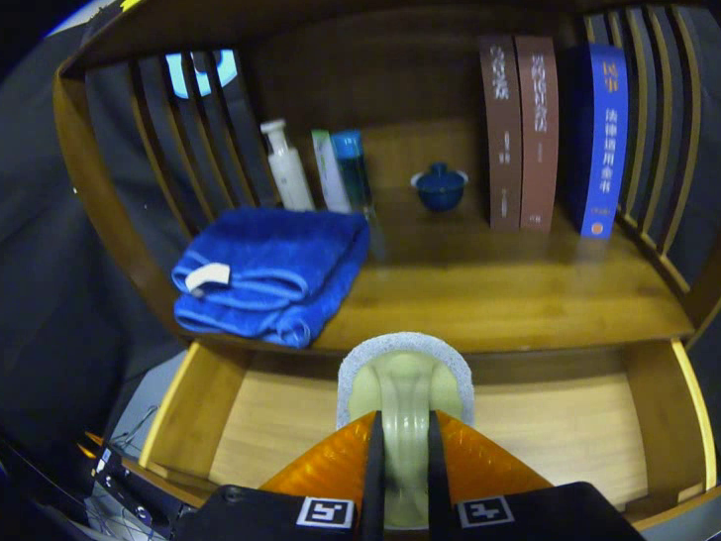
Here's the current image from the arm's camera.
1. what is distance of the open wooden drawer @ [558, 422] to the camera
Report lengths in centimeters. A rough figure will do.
25 centimeters
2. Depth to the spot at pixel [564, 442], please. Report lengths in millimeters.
226 millimeters
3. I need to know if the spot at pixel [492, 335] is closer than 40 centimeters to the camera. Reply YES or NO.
YES
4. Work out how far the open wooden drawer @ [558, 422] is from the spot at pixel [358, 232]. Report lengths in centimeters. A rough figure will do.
32 centimeters
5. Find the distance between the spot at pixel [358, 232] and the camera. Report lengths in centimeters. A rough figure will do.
36 centimeters
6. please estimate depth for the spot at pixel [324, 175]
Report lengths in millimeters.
440 millimeters
